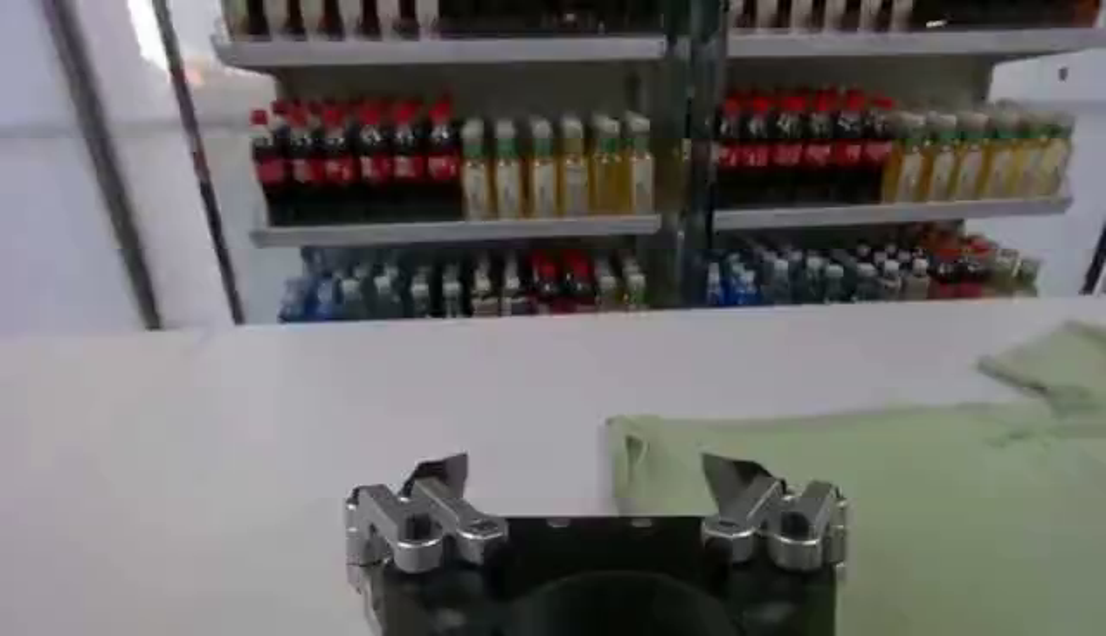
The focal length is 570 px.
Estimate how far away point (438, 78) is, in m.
1.398
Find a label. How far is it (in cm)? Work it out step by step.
Position in the image: (543, 171)
Endpoints: (543, 163), (543, 216)
Apparent size = 216 - 163 = 53 px
Physical size ~ 11.5 cm
Depth = focal length * physical size / apparent size = 570 * 11.5 / 53 = 123.7 cm
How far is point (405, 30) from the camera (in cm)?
114.8
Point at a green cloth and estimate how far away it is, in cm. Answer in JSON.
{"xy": [973, 479], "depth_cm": 34.5}
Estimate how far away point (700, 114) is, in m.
1.122
